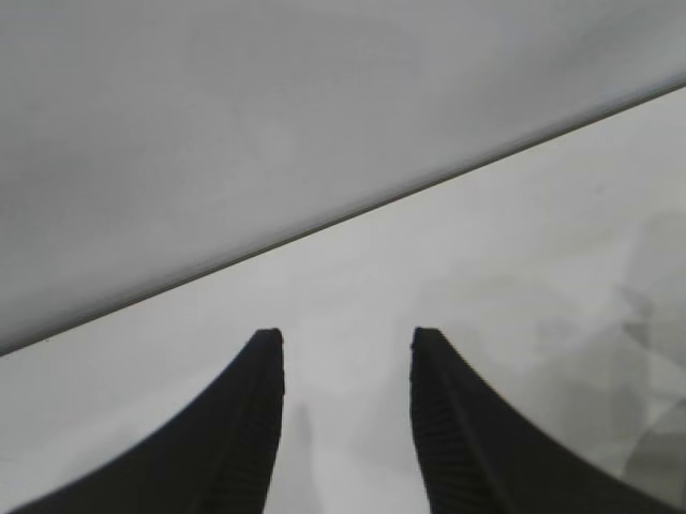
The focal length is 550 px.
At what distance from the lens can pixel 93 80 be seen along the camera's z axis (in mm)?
188

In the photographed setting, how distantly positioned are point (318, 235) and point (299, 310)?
0.050 m

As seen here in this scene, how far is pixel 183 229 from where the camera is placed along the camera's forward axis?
284 mm

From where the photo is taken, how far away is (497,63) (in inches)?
11.72

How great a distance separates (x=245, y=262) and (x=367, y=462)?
12.7cm

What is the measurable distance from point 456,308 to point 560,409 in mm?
75

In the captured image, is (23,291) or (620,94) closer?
(23,291)

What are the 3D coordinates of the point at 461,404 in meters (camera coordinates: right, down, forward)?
(0.018, 0.026, 0.089)

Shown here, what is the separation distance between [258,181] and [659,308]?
0.797 ft

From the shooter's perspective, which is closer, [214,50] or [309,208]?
[214,50]

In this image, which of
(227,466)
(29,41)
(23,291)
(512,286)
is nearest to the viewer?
(227,466)

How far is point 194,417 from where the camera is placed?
0.084 m

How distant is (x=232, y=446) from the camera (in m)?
0.076

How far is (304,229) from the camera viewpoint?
1.132 ft

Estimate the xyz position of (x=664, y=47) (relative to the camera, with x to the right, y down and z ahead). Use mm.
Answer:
(213, -133, 379)

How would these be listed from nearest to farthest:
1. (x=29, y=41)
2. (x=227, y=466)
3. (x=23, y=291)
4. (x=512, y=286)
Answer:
(x=227, y=466)
(x=29, y=41)
(x=23, y=291)
(x=512, y=286)

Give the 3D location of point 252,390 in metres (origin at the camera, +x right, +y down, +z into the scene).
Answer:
(-0.016, 0.024, 0.092)

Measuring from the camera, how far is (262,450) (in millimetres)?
97

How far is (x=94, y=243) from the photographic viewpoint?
0.850 ft

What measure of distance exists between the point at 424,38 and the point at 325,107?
5.5cm

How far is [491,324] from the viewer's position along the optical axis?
0.317 metres

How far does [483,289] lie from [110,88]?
0.226 metres
